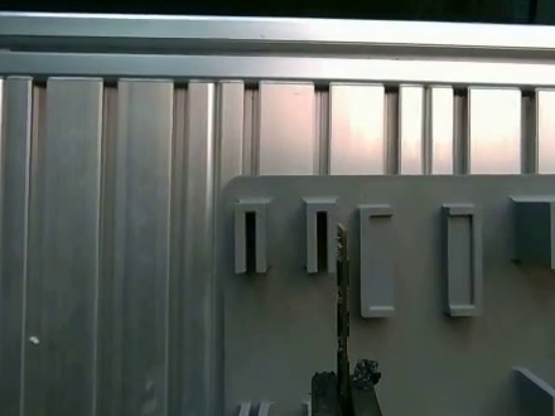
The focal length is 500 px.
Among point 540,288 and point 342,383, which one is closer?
point 342,383

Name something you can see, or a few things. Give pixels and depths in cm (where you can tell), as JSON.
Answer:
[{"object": "ram", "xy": [342, 293]}, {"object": "grey holder plate", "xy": [413, 381], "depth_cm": 27.3}]

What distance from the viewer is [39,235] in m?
0.284

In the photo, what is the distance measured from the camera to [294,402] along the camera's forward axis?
276 millimetres

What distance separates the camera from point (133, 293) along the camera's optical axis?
0.283 metres

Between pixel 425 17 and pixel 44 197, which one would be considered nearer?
pixel 44 197

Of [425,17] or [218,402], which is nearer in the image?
[218,402]

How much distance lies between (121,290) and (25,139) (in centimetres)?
10.0

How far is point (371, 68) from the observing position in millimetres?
276

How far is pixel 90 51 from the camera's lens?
11.30 inches

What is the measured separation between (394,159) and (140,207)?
14.4cm

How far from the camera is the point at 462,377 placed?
10.71 inches

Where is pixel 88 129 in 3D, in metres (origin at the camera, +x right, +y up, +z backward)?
(-0.105, 0.044, -0.283)

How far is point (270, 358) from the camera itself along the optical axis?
0.276m

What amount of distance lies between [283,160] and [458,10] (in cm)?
98.1

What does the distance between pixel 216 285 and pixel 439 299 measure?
12.3 centimetres

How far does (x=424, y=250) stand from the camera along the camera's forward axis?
0.271m

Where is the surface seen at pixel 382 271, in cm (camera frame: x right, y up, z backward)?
(5.6, -3.3, -26.3)
